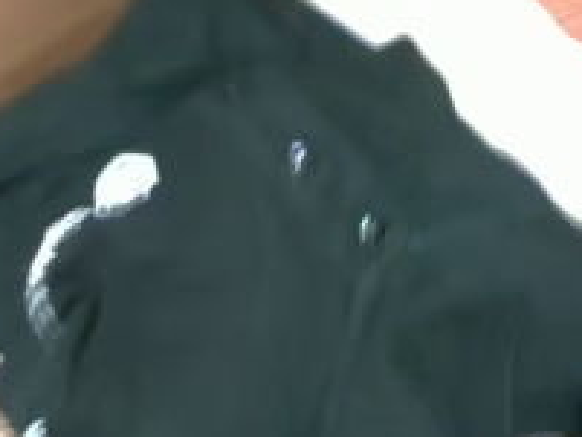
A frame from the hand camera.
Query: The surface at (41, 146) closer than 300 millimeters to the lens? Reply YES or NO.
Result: NO
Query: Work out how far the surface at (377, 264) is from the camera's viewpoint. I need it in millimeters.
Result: 346 millimeters
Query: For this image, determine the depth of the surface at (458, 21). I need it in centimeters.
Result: 45.9 centimeters
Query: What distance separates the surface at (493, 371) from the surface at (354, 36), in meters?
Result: 0.136 meters
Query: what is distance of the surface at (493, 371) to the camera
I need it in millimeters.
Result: 336 millimeters
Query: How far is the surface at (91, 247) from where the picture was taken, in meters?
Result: 0.351 meters
